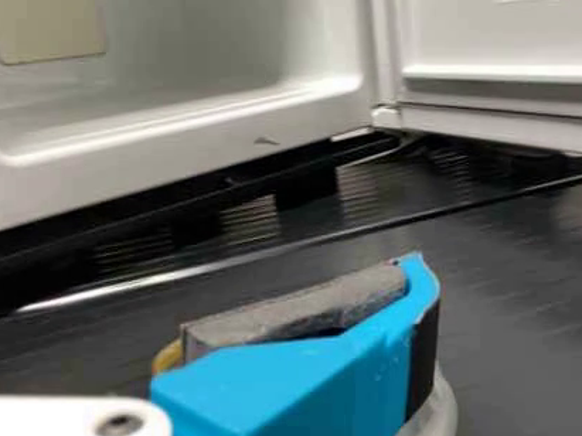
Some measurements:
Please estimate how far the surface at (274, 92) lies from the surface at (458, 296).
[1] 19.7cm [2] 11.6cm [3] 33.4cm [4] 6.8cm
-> 3
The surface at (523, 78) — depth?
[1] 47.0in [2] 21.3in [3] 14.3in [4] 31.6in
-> 3
